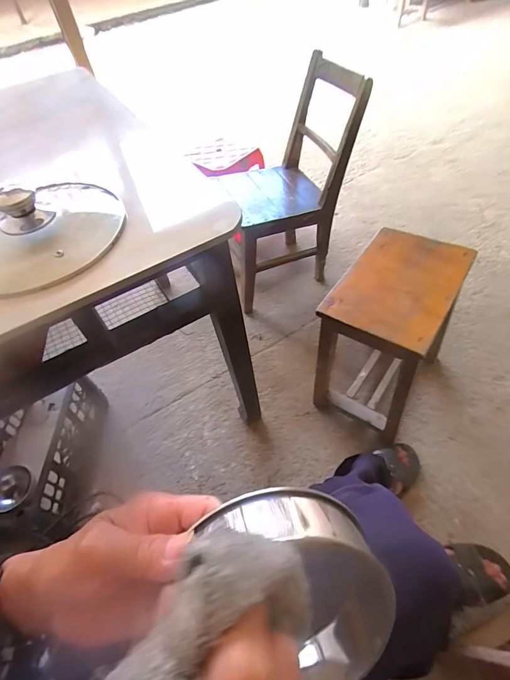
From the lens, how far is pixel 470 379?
104.6 cm

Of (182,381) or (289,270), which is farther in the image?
(289,270)

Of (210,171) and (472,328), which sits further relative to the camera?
(210,171)

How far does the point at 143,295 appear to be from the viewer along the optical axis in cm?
69.1

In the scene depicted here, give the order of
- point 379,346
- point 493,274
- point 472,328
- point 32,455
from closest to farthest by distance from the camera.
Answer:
point 379,346 < point 32,455 < point 472,328 < point 493,274

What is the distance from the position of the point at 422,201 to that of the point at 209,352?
1126mm

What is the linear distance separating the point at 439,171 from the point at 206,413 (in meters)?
1.512

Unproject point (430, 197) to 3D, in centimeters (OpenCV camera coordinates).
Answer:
(74.9, -60.7, 152.6)

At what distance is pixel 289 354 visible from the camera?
1143mm

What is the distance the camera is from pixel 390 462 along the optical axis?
87.5 centimetres

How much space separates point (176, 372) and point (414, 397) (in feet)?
2.356

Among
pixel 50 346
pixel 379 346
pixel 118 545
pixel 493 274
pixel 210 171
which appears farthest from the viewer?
pixel 210 171

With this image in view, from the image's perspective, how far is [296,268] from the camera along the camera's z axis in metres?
1.370

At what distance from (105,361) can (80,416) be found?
0.494 meters

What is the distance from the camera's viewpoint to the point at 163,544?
0.667ft

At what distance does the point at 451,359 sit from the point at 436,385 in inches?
4.29

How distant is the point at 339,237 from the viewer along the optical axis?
1457 mm

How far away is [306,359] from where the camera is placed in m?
1.121

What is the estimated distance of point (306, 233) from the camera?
1475 millimetres

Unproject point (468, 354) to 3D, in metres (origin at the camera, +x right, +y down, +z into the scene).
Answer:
(0.652, 0.043, 1.095)

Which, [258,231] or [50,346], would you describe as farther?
[258,231]

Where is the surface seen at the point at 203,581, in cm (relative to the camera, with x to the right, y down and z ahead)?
(-2.0, 9.5, 14.1)

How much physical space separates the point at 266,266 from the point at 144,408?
57.7 cm
